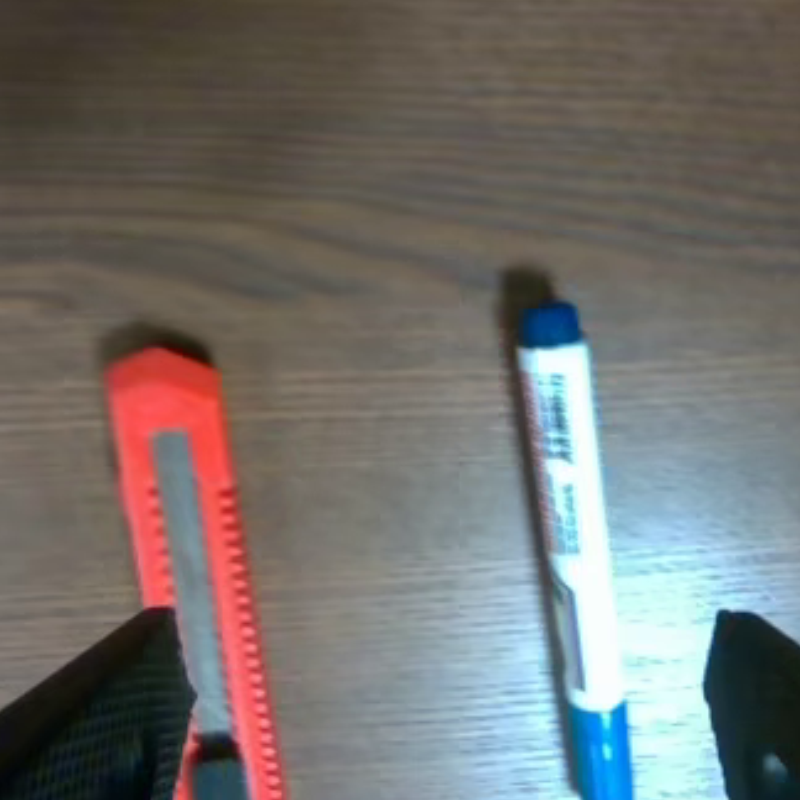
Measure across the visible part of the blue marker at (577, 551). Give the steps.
Real size ≈ 1.5 cm
Edges: (546, 556), (609, 548)
Size in pixels = √((609 − 546)² + (556 − 548)²) = 64 px
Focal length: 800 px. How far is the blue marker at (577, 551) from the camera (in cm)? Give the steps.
Distance = focal length × real size ÷ size in pixels = 800 × 1.5 ÷ 64 = 18.8 cm
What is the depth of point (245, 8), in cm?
17.2
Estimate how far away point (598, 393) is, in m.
0.197
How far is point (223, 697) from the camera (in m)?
0.190
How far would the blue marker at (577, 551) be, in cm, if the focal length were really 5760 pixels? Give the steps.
Distance = focal length × real size ÷ size in pixels = 5760 × 1.5 ÷ 64 = 135.0 cm
